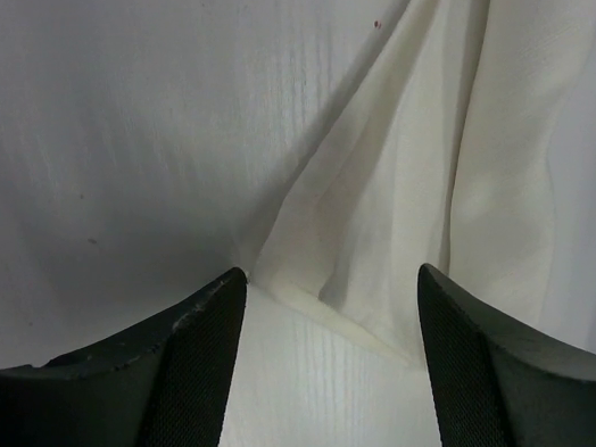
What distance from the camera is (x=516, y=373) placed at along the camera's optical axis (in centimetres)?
6.7

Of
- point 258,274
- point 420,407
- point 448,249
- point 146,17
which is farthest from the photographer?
point 420,407

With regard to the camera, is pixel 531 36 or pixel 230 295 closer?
pixel 230 295

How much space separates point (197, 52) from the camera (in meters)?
0.12

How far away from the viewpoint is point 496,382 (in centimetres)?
7.5

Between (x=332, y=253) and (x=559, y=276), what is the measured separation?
224mm

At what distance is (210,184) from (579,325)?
0.37 m

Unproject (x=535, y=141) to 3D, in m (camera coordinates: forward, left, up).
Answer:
(0.174, -0.096, 0.033)

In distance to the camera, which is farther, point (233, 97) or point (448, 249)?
point (448, 249)

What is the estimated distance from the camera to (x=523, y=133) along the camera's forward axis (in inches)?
6.86

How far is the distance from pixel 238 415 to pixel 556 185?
229mm

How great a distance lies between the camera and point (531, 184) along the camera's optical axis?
179 millimetres

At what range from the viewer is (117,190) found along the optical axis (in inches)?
4.90

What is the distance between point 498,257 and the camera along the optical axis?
191mm

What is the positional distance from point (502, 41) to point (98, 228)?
16.1 centimetres

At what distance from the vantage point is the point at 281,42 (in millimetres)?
137

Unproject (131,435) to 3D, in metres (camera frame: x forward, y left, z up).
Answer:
(0.071, 0.026, -0.033)

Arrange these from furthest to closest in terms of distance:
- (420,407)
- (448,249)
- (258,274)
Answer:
(420,407) > (448,249) > (258,274)

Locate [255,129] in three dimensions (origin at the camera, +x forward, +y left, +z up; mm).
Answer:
(142, 13, 30)

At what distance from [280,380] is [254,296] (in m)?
0.04

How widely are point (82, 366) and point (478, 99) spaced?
0.17 meters

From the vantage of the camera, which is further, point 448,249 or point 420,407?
point 420,407

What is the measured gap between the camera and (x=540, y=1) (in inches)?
6.25
